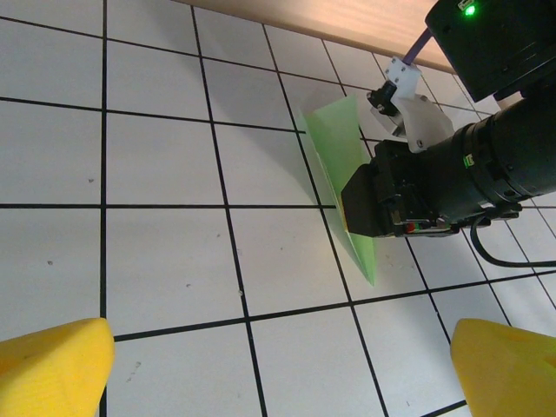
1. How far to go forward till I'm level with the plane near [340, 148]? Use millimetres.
298 mm
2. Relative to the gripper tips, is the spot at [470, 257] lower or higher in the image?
higher
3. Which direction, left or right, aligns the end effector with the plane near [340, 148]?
right
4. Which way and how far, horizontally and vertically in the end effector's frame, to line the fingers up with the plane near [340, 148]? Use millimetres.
right by 67 mm; down by 34 mm
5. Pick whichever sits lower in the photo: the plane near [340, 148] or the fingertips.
the fingertips
